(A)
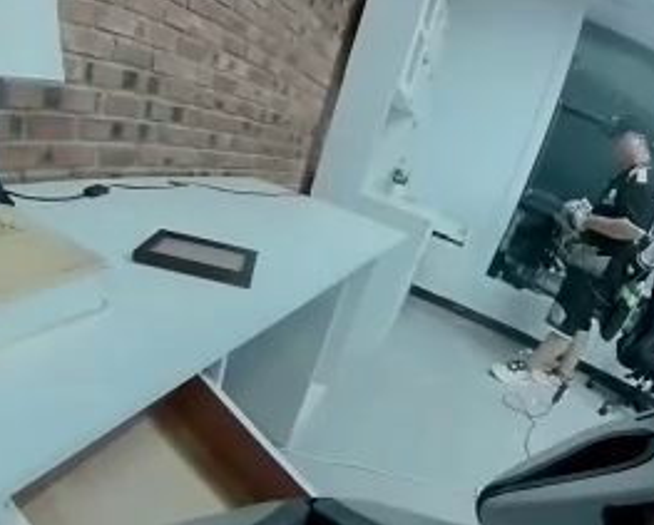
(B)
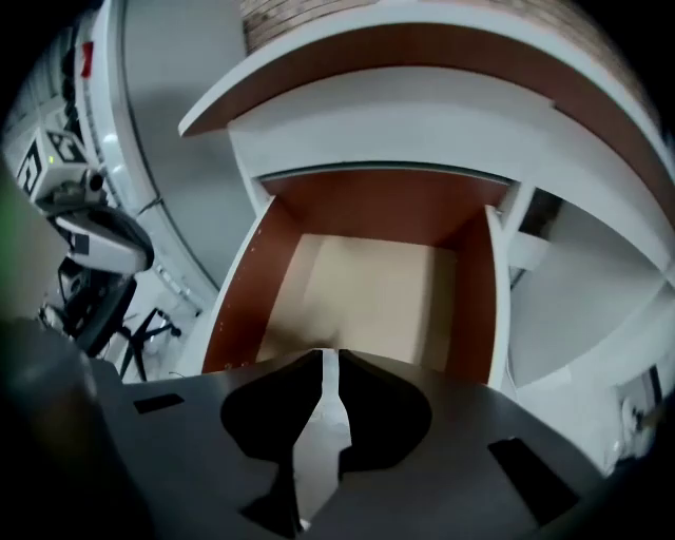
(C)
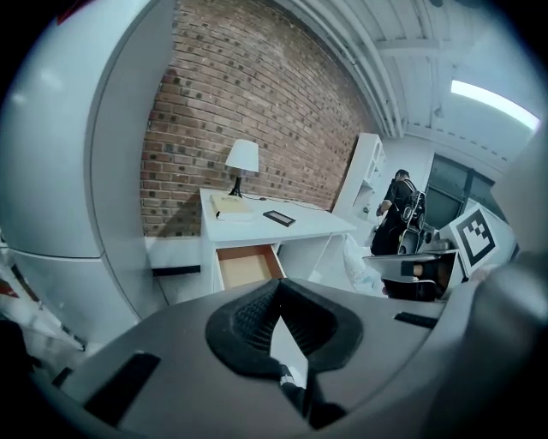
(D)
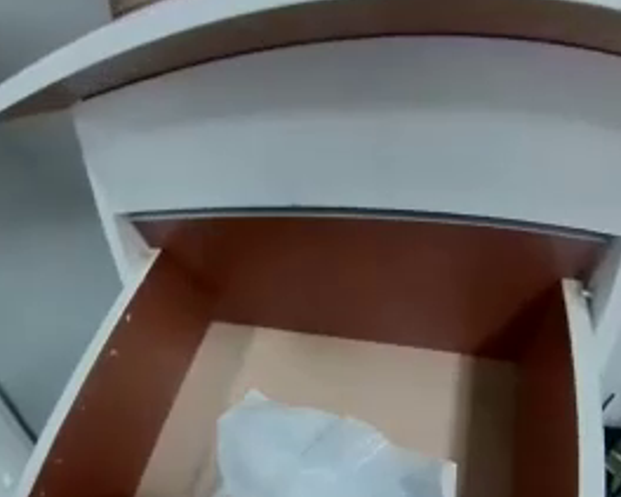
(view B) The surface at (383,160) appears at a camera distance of thirteen centimetres.
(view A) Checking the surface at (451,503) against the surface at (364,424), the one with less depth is the surface at (451,503).
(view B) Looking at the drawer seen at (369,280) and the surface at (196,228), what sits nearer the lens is the drawer seen at (369,280).
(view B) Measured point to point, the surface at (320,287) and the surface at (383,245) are twelve centimetres apart.
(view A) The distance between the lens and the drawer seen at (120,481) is thirty-seven centimetres.
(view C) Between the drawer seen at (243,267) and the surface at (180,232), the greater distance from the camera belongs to the surface at (180,232).
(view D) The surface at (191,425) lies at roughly twenty-five centimetres from the camera.
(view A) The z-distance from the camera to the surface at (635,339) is two hundred nine centimetres.
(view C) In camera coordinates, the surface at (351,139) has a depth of one hundred forty-eight centimetres.
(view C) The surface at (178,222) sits seventy-nine centimetres from the camera.
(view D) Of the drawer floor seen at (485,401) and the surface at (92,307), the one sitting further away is the surface at (92,307).
